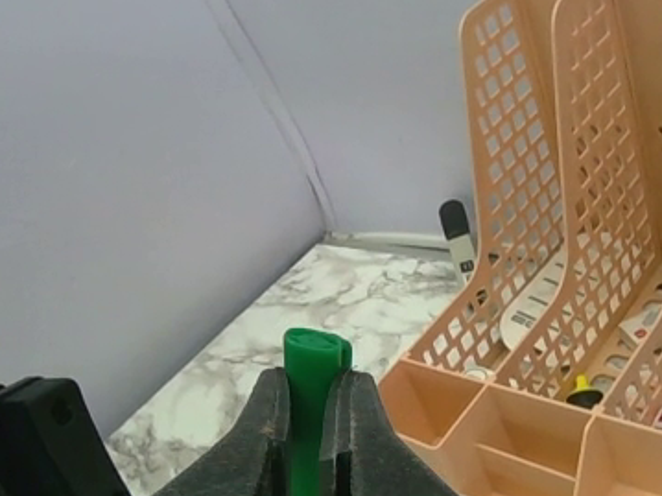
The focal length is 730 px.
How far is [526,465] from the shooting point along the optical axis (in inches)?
17.64

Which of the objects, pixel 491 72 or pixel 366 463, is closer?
pixel 366 463

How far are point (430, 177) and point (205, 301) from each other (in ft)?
1.007

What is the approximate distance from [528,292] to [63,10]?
53.4 centimetres

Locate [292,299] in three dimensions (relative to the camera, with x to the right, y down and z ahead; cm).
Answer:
(-4.5, 6.2, 86.1)

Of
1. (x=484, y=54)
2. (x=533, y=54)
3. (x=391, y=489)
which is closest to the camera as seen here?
(x=391, y=489)

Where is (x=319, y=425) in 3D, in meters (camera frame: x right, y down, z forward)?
(-0.002, 0.030, 0.123)

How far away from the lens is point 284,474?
0.293 ft

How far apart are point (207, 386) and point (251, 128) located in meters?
0.322

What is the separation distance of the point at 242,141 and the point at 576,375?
19.96 inches

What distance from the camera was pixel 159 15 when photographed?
81.5 cm

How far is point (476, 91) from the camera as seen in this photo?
1.839 feet

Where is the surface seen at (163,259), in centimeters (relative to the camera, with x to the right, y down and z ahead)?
(-19.2, 1.4, 84.2)

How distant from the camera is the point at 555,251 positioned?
26.16 inches

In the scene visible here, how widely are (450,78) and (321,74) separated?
17.9 cm

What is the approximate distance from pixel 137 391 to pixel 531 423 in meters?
0.510

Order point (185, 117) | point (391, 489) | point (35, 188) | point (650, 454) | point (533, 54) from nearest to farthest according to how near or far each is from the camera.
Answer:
point (391, 489) → point (650, 454) → point (533, 54) → point (35, 188) → point (185, 117)

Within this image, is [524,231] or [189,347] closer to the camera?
[524,231]

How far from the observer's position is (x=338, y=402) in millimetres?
119

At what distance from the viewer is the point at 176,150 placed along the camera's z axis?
0.840 metres

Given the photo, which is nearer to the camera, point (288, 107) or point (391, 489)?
point (391, 489)

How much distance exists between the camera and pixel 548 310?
0.521m

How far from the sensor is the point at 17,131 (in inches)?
28.68
